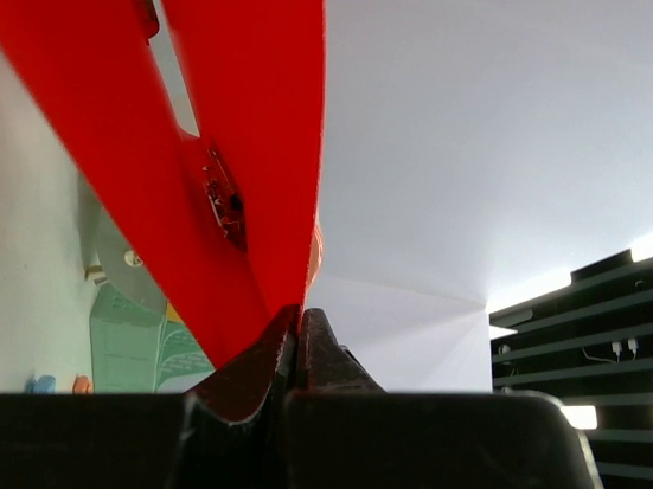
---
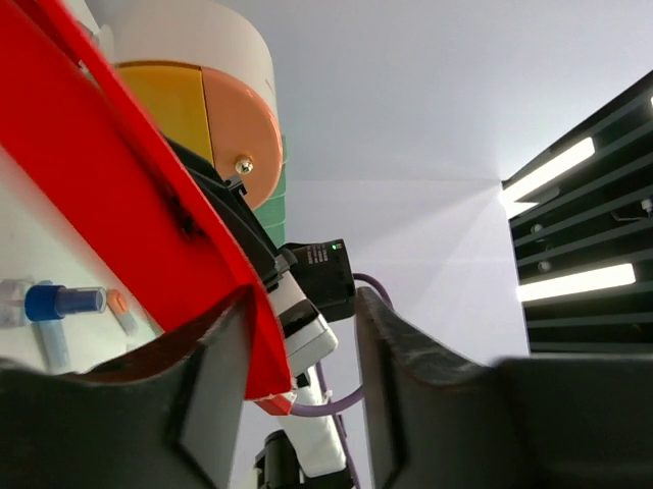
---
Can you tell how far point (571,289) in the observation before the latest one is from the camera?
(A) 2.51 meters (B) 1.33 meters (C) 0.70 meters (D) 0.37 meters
A
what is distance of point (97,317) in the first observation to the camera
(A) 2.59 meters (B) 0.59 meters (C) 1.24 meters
B
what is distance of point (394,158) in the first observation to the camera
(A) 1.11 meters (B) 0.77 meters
B
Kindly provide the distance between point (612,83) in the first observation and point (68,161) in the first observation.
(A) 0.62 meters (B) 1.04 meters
A
